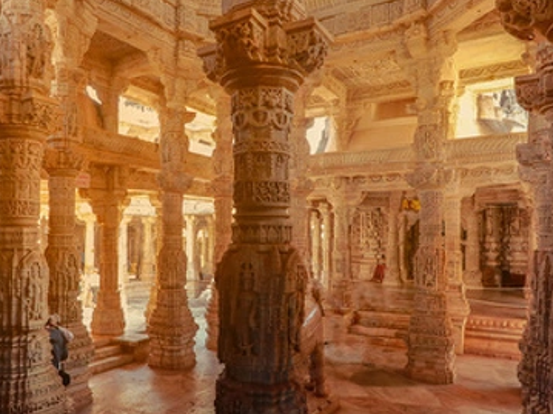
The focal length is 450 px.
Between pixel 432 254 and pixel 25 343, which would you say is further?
pixel 432 254

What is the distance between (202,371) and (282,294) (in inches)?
251

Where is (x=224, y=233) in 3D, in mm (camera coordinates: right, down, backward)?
(-1263, 595, -10563)

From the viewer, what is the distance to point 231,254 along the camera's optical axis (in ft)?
12.8

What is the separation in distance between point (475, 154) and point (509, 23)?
10.1m

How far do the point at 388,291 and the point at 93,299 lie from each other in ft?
36.1

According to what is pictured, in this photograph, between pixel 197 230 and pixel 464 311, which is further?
pixel 197 230

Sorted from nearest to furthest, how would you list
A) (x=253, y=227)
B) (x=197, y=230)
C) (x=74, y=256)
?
1. (x=253, y=227)
2. (x=74, y=256)
3. (x=197, y=230)

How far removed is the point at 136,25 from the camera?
894 cm

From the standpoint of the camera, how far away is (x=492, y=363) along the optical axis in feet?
34.7

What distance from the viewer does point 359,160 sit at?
14.4 m

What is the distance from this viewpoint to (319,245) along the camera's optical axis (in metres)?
22.4

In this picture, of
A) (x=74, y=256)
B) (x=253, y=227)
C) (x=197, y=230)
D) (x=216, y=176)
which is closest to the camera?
(x=253, y=227)

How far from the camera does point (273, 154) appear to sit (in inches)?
152

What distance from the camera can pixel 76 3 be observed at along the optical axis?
746cm

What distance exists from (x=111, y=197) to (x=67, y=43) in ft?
17.6

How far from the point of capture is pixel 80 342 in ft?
24.5

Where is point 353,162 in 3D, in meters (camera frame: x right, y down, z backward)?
(2.42, -1.46, -14.53)

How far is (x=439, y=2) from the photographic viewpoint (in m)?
8.46

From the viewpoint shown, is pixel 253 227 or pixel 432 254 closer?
pixel 253 227

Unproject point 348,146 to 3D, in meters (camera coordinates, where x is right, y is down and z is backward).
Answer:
(2.64, -2.27, -16.83)

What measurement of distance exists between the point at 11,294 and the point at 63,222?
2.38 meters

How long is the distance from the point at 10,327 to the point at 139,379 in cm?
470
